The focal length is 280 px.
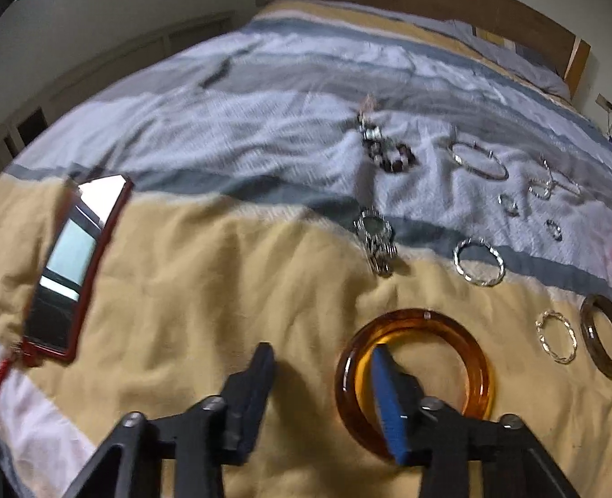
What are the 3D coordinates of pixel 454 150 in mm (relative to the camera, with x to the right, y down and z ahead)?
(149, -105, 243)

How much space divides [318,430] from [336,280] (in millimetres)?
76

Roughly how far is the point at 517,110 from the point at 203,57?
695 millimetres

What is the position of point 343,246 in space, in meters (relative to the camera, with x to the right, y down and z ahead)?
(0.021, -0.001, 0.159)

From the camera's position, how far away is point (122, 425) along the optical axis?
5.8 cm

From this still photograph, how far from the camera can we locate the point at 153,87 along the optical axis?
37.0 cm

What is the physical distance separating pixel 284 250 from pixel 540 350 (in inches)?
6.72

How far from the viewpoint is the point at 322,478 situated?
89mm

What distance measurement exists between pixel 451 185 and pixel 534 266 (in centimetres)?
9.5

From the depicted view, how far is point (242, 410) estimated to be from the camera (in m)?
0.072

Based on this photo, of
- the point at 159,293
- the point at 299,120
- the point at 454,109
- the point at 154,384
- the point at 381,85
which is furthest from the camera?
the point at 381,85

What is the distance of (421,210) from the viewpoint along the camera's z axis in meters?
0.185

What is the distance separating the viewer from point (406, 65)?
0.468 metres

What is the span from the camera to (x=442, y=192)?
0.650ft

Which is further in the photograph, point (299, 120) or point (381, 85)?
point (381, 85)

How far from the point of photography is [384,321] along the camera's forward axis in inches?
4.96

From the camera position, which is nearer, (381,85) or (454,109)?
(454,109)

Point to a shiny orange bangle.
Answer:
(415, 373)
